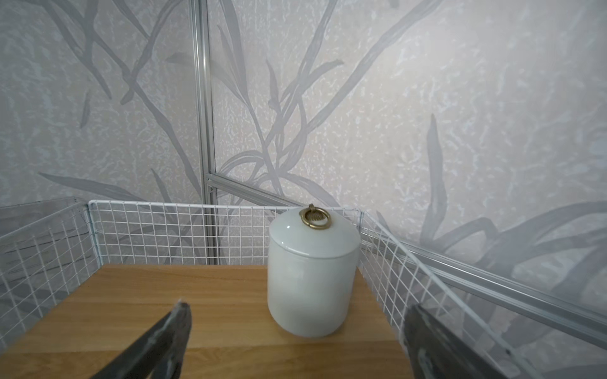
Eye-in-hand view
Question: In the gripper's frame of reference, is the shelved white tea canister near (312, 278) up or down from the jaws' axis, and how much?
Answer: 29 mm down

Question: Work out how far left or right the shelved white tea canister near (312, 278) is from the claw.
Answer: 10 mm to the right

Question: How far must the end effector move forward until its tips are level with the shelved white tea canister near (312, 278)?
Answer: ~45 mm

